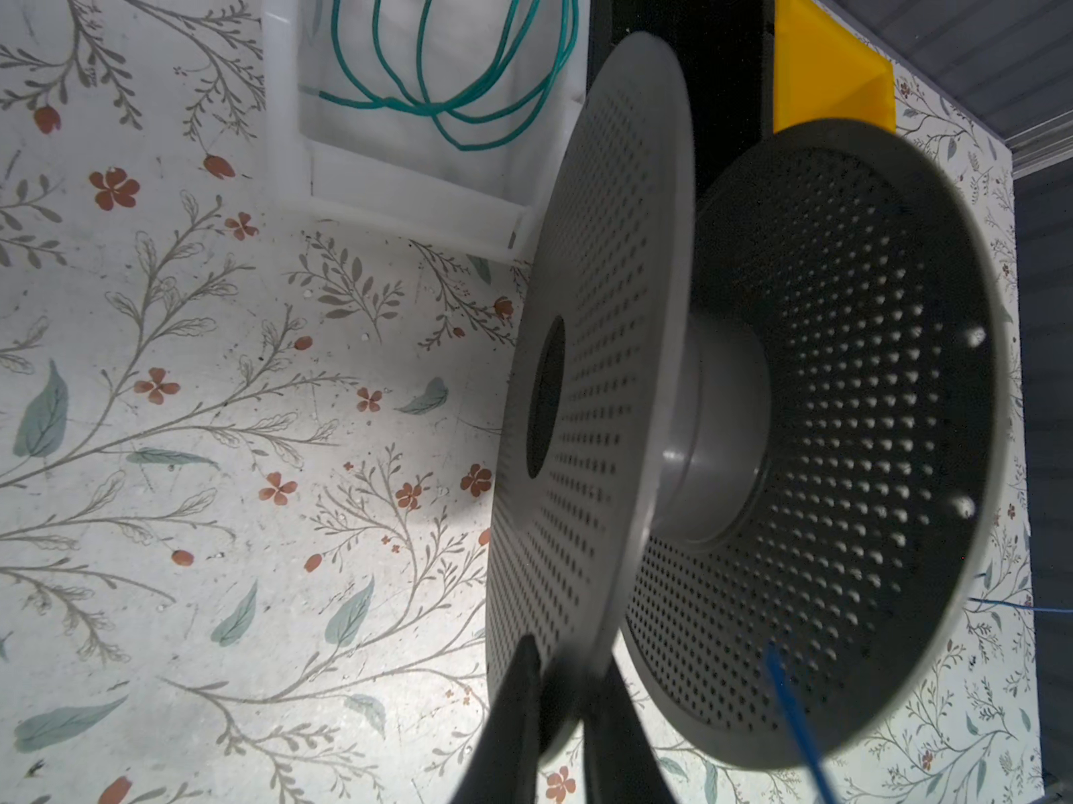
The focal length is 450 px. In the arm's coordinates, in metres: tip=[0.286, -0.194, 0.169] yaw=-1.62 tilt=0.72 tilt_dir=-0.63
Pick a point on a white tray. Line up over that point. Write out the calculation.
White tray: at (417, 202)
Spot straight below the gripper: (421, 542)
Error right in the picture ≈ -0.014 m
Error up in the picture ≈ 0.149 m
Picture right, in the arm's axes = (cos(yaw), sin(yaw)) = (cos(-1.62), sin(-1.62)) = (-0.049, -0.999)
Picture up, in the arm's axes = (-sin(yaw), cos(yaw)) = (0.999, -0.049)
Move = error right · picture right + error up · picture up = -0.014 · (-0.049, -0.999) + 0.149 · (0.999, -0.049) = (0.150, 0.007) m
Goal = tip + move = (0.286, -0.194) + (0.150, 0.007) = (0.436, -0.187) m
Length of the move = √(0.150² + 0.007²) = 0.150 m
Lined up before moving (within 0.02 m)? 0.150 ≥ 0.02, so no
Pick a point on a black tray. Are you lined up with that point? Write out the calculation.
Black tray: at (731, 83)
Spot straight below the gripper: (421, 542)
Error right in the picture ≈ 0.166 m
Error up in the picture ≈ 0.255 m
Picture right, in the arm's axes = (cos(yaw), sin(yaw)) = (cos(-1.62), sin(-1.62)) = (-0.049, -0.999)
Picture up, in the arm's axes = (-sin(yaw), cos(yaw)) = (0.999, -0.049)
Move = error right · picture right + error up · picture up = 0.166 · (-0.049, -0.999) + 0.255 · (0.999, -0.049) = (0.247, -0.178) m
Goal = tip + move = (0.286, -0.194) + (0.247, -0.178) = (0.533, -0.372) m
Length of the move = √(0.247² + (-0.178)²) = 0.304 m
Lined up (within 0.02 m)? 0.304 ≥ 0.02, so no
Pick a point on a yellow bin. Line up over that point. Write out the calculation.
Yellow bin: at (821, 76)
Spot straight below the gripper: (421, 542)
Error right in the picture ≈ 0.254 m
Error up in the picture ≈ 0.293 m
Picture right, in the arm's axes = (cos(yaw), sin(yaw)) = (cos(-1.62), sin(-1.62)) = (-0.049, -0.999)
Picture up, in the arm's axes = (-sin(yaw), cos(yaw)) = (0.999, -0.049)
Move = error right · picture right + error up · picture up = 0.254 · (-0.049, -0.999) + 0.293 · (0.999, -0.049) = (0.280, -0.268) m
Goal = tip + move = (0.286, -0.194) + (0.280, -0.268) = (0.566, -0.462) m
Length of the move = √(0.280² + (-0.268)²) = 0.388 m
Lined up before moving (within 0.02 m)? 0.388 ≥ 0.02, so no
